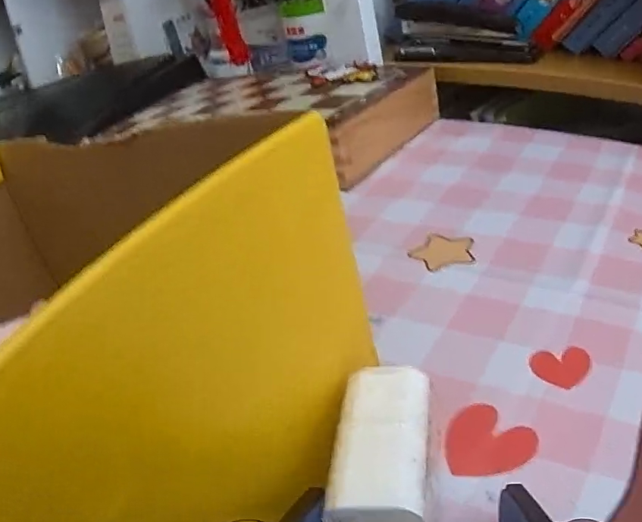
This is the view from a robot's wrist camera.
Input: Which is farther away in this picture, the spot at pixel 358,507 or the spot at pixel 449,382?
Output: The more distant is the spot at pixel 449,382.
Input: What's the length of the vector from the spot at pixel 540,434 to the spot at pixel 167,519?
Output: The distance is about 13.1 cm.
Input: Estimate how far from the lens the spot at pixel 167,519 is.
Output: Approximately 12.0 cm.
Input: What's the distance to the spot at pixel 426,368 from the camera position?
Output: Depth: 22.4 cm.
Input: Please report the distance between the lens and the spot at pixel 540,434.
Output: 18.2 cm.
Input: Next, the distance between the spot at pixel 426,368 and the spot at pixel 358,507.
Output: approx 10.5 cm
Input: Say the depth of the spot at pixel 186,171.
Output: Approximately 18.6 cm.
